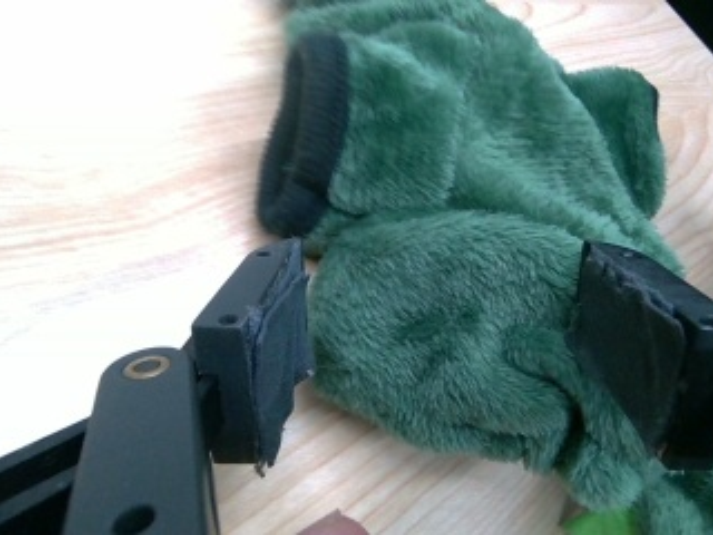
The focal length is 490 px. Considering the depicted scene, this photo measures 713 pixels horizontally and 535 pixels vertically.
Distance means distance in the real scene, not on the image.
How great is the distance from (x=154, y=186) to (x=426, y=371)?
8.5 cm

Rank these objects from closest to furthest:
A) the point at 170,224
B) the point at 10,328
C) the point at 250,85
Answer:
the point at 10,328 → the point at 170,224 → the point at 250,85

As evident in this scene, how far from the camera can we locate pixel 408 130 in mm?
129

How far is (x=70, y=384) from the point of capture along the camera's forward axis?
10.3 cm

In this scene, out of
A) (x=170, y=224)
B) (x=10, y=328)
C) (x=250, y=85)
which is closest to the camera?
(x=10, y=328)

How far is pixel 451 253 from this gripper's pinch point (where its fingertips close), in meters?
0.01

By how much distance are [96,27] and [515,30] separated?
0.13 m

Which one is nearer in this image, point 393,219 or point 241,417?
point 241,417

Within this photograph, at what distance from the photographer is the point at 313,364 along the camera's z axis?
4.32 inches

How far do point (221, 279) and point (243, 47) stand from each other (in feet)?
0.29

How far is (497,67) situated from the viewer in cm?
14.4

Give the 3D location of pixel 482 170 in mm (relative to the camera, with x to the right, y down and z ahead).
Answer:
(35, -27, 133)

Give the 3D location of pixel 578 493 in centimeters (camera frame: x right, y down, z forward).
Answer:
(5.0, 5.1, 10.4)

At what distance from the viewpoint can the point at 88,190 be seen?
0.12 metres

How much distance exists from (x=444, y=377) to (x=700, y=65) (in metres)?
0.38

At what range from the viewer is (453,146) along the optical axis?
13.1 centimetres

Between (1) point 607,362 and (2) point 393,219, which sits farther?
(2) point 393,219

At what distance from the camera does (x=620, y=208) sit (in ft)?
0.44

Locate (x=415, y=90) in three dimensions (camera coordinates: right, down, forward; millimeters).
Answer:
(16, -48, 129)

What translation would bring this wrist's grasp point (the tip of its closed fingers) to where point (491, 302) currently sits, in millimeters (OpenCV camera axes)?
(15, 1, 6)

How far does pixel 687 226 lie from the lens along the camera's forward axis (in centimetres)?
22.7

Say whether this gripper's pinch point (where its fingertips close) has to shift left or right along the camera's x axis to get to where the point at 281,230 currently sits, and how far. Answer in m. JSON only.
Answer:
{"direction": "left", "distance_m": 0.039}

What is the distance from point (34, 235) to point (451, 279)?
0.10 meters

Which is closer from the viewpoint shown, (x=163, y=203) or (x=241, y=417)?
(x=241, y=417)

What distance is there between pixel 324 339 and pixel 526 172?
0.261 ft

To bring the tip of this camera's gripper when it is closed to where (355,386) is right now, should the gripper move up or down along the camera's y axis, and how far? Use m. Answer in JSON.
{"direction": "down", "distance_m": 0.021}

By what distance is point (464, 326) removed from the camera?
0.387 feet
